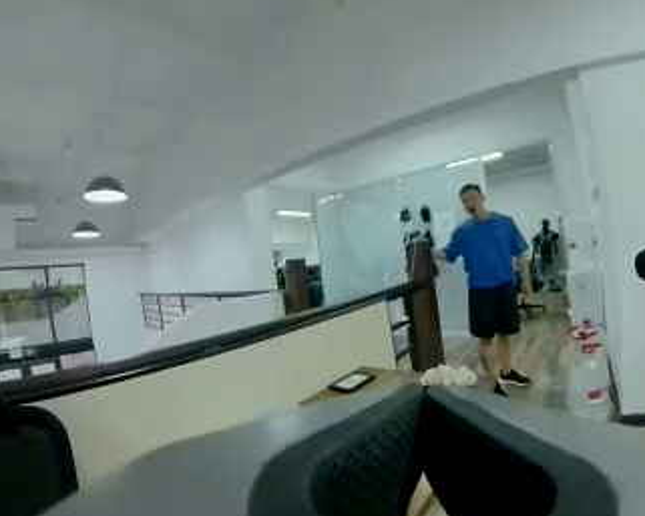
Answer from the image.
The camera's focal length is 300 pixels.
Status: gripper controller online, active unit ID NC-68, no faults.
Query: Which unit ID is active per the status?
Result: Unit NC-68
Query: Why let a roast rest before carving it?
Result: Resting lets the juices settle back into the meat so less runs out when you cut it.
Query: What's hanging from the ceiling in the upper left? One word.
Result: Lamps
Query: Can you measure the blue shirt at column 485, row 255 to the spot at pixel column 422, row 97? Answer in m. Answer in JSON.
Result: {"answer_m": 1.34}
Query: I need to know which is nearer the camera, the blue shirt at column 485, row 255 or the spot at pixel column 410, row 193. Answer in JSON.
Result: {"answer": "blue shirt at column 485, row 255"}
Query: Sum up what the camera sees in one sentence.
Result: A person stands with one hand on a wooden post at the end of a railing, inside a white-walled building, seen past black gripper fingers.
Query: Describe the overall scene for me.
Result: It's a bright indoor space with white walls, a dark railing running across the view and hanging lamps on the left. A man stands by a wooden post on the right, with a glass-walled room behind him. The dark gripper fingers are in the foreground at the bottom.
